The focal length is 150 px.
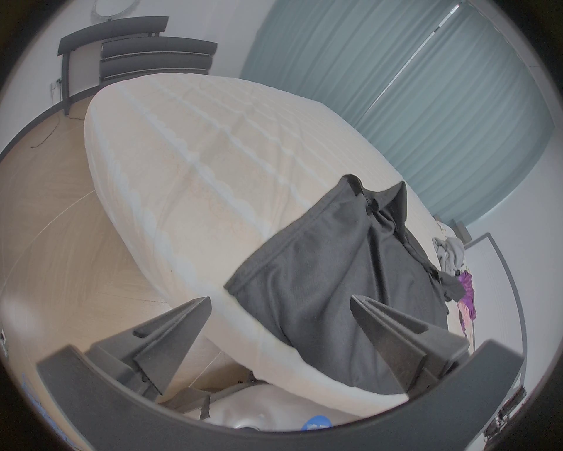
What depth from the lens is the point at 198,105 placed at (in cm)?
20.3

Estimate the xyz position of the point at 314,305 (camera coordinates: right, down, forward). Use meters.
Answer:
(0.027, 0.066, 0.115)

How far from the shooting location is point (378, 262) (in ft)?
0.605

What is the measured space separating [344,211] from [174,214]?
0.201m

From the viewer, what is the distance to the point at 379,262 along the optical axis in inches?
7.21

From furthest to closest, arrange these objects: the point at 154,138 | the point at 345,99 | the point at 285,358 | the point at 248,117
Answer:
1. the point at 345,99
2. the point at 248,117
3. the point at 154,138
4. the point at 285,358

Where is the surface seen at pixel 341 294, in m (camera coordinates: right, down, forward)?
(0.058, 0.067, 0.134)

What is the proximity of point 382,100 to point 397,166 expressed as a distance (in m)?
0.650

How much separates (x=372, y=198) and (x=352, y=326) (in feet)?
0.678

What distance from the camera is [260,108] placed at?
1.008 ft

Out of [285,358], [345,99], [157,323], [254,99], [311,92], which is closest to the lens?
[157,323]

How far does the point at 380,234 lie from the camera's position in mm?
215

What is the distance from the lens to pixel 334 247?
0.511ft

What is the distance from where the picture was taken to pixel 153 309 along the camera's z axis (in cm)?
32.6

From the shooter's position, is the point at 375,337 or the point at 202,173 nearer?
the point at 375,337

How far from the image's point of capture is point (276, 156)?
8.50 inches

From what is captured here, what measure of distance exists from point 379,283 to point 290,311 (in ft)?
0.450

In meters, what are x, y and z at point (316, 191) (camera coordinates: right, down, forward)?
(0.052, -0.049, 0.215)

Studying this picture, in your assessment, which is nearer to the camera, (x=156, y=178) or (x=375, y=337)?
(x=375, y=337)

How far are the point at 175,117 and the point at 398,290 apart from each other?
16.78 inches

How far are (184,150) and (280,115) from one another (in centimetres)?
29.4

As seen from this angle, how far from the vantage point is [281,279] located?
116mm

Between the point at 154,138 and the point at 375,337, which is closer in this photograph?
the point at 375,337
